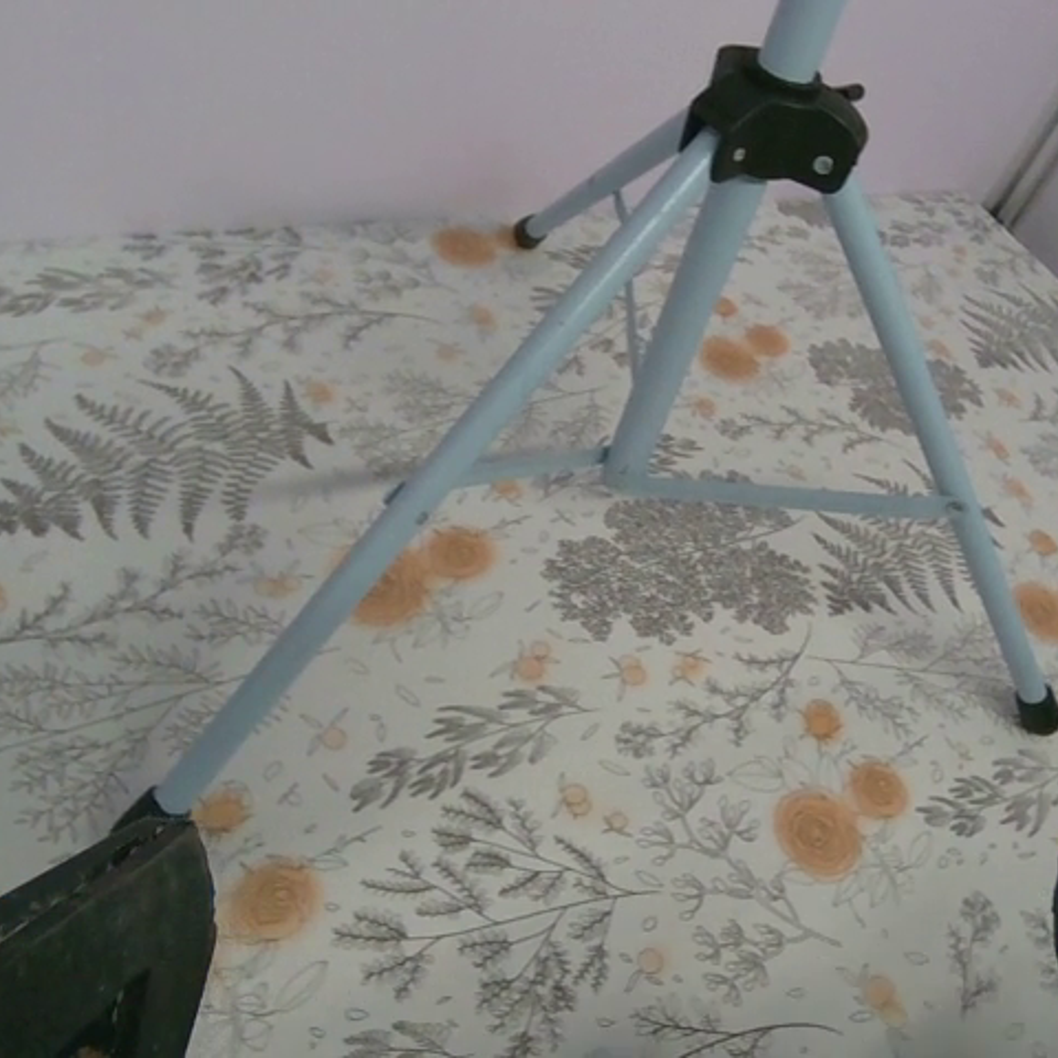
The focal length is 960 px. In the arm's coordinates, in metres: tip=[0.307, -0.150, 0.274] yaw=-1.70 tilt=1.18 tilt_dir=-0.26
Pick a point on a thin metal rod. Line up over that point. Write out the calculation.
Thin metal rod: at (851, 214)
Where the gripper would land: below the picture
Gap right in the picture: about 0.095 m
Gap up in the picture: about 0.255 m
Picture right, in the arm's axes = (cos(yaw), sin(yaw)) = (cos(-1.70), sin(-1.70)) = (-0.129, -0.992)
Picture up, in the arm's axes = (-sin(yaw), cos(yaw)) = (0.992, -0.129)
Move = gap right * picture right + gap up * picture up = 0.095 * (-0.129, -0.992) + 0.255 * (0.992, -0.129) = (0.241, -0.127) m
New position = tip + move = (0.307, -0.150) + (0.241, -0.127) = (0.548, -0.277) m
Distance to move = sqrt(0.241^2 + (-0.127)^2) = 0.272 m
Already lined up (within 0.02 m)? 0.272 >= 0.02, so no
